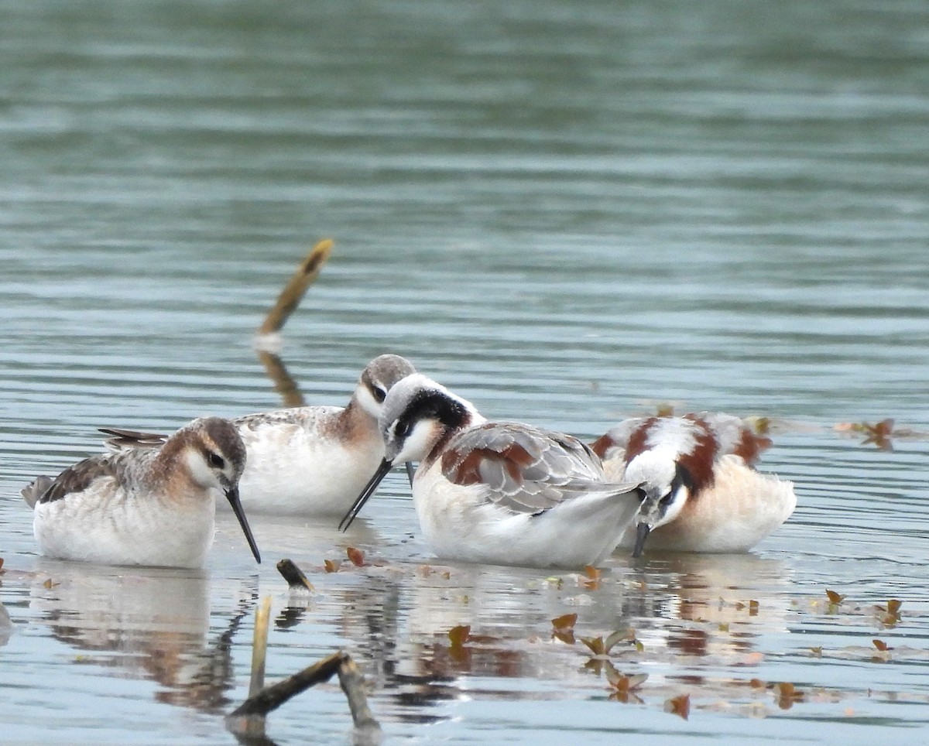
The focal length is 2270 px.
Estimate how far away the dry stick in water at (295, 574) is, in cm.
1089.8
